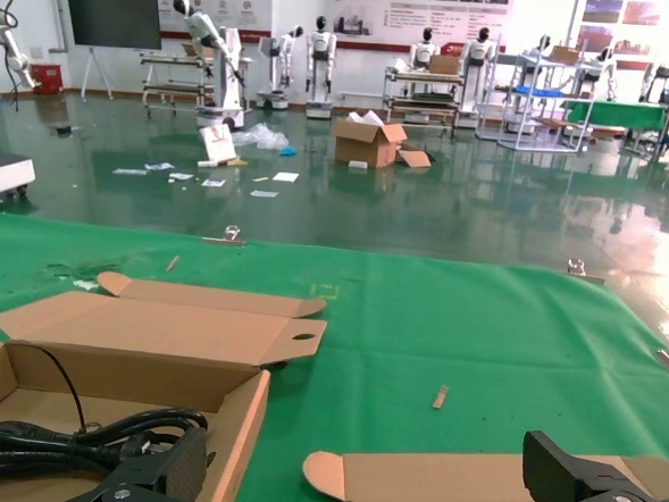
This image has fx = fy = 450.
**Question:** Is the narrow box at (x=427, y=479) in front of the surface at (x=635, y=434), as seen from the camera?
**Answer:** yes

**Question:** Is the surface at (x=576, y=66) in front of the surface at (x=131, y=86), as seen from the camera?
**Answer:** yes

**Question:** Is the surface at (x=617, y=274) in front of the surface at (x=543, y=136), as seen from the camera?
**Answer:** yes

**Question:** Is the surface at (x=524, y=157) in front of the surface at (x=290, y=175), as seen from the camera?
**Answer:** no

**Question:** How far does the narrow box at (x=427, y=479) sit from the surface at (x=131, y=86)? Roughly is fine. Answer in a sentence.
**Answer:** distance from the surface at (x=131, y=86) to the narrow box at (x=427, y=479) is roughly 6.6 m

**Question:** how far is it the surface at (x=635, y=434) to the surface at (x=617, y=274)
Roughly is fine. Answer in a sentence.
**Answer:** The Euclidean distance from the surface at (x=635, y=434) to the surface at (x=617, y=274) measures 2.4 m.

**Question:** Next, the distance between the surface at (x=543, y=136) and the surface at (x=524, y=157). Roughly is fine. Answer in a sentence.
**Answer:** Measured point to point, the surface at (x=543, y=136) and the surface at (x=524, y=157) are 0.8 m apart.

